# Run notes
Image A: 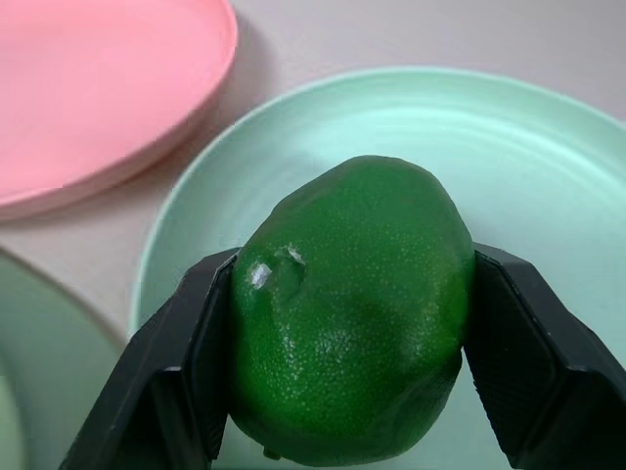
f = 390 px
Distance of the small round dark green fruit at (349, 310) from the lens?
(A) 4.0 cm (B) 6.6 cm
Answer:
B
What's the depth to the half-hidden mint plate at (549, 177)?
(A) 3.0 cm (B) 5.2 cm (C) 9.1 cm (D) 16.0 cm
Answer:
D
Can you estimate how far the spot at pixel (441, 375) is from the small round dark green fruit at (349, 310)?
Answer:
2.2 cm
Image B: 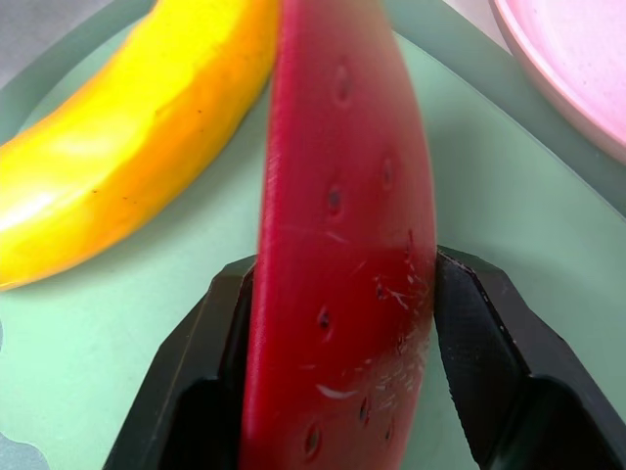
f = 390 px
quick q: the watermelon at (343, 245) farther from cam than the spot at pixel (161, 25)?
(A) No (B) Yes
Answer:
A
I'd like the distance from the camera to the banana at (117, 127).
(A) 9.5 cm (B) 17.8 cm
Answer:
A
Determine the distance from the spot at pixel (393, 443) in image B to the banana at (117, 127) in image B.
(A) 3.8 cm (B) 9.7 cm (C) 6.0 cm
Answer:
B
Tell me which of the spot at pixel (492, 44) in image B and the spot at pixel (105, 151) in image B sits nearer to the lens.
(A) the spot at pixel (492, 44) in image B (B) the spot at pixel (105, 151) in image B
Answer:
B
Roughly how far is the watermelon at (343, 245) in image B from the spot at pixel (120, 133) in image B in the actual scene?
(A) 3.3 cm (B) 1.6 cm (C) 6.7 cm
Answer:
C
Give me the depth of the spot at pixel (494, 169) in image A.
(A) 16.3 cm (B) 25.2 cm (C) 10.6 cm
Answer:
A
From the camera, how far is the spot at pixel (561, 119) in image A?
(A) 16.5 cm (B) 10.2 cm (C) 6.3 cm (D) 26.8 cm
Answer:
A
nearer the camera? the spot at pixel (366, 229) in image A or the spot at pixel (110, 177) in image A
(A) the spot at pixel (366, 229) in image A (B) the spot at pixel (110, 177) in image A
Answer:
A
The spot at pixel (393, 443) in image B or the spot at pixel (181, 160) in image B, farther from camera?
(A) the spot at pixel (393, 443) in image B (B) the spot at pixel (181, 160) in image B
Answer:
B
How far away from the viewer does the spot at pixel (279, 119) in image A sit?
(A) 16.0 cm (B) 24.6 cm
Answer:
A
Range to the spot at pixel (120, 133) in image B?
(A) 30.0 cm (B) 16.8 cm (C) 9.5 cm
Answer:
C
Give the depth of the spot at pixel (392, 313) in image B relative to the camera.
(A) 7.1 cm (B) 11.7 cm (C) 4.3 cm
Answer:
A
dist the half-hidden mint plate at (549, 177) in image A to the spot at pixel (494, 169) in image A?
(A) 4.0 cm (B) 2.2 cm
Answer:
B
